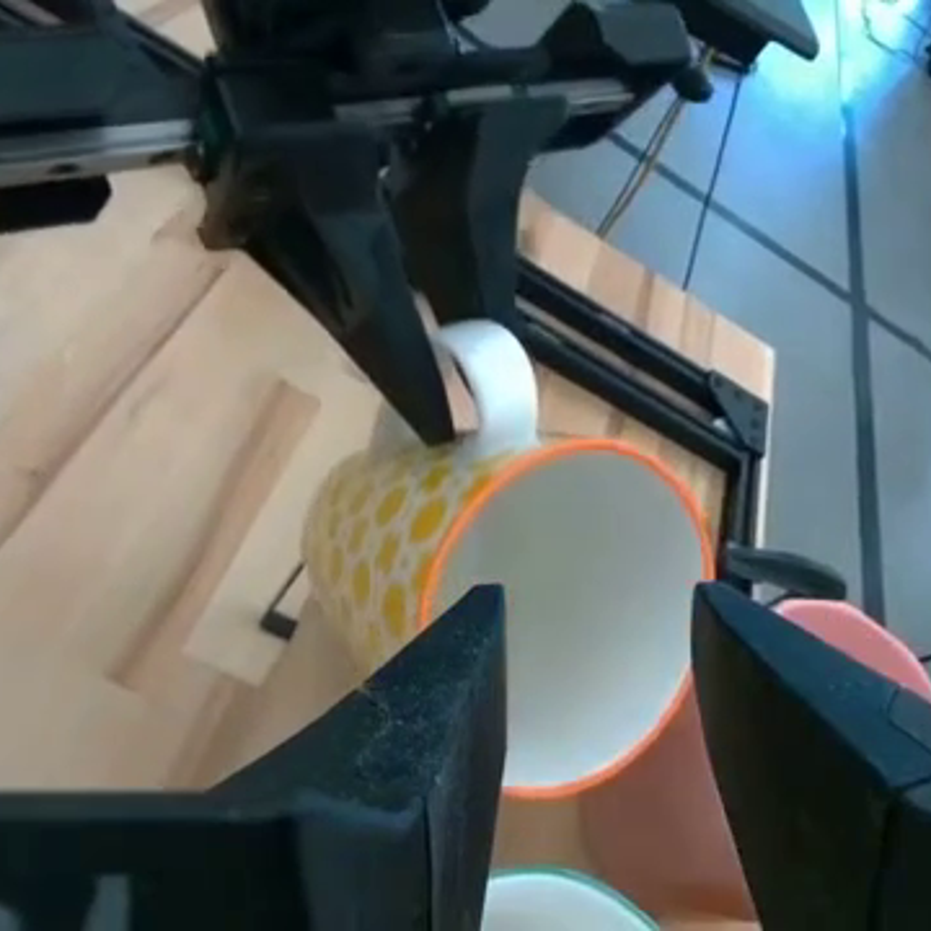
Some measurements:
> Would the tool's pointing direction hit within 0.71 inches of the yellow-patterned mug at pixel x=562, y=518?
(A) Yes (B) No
B
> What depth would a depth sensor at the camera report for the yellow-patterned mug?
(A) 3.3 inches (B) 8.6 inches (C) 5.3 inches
B
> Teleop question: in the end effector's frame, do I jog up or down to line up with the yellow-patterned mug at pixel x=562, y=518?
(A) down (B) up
A
